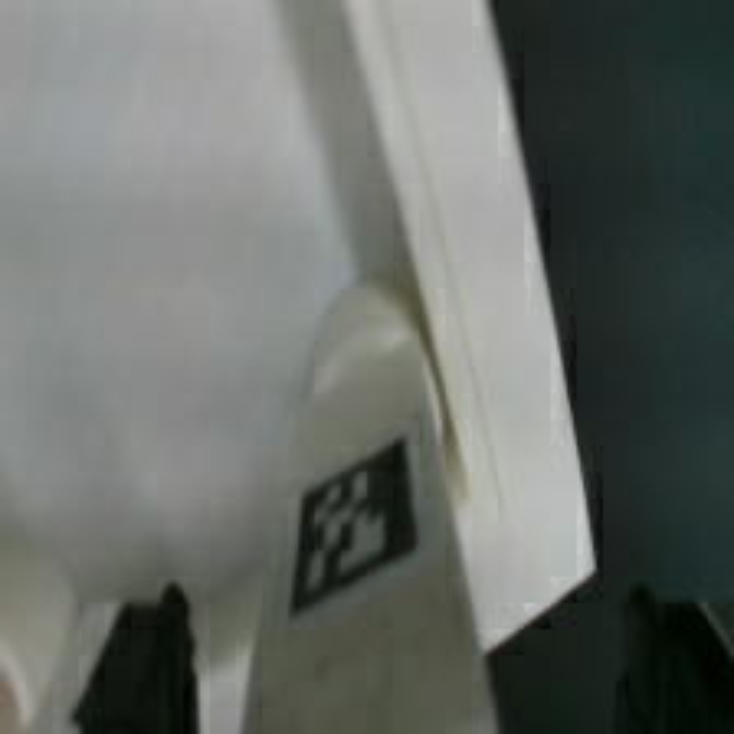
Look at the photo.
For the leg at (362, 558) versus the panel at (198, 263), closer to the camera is the leg.
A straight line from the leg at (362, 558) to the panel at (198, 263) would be 8.4 centimeters long.
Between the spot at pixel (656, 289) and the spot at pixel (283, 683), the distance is 13.3 centimeters.
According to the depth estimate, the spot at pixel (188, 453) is 15.3 centimeters from the camera.
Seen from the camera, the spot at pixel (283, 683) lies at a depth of 7.6 centimeters.
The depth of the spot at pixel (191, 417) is 15.1 centimeters.
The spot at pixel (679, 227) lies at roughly 15.4 centimeters from the camera.
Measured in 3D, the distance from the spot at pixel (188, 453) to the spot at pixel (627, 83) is 13.9 centimeters.
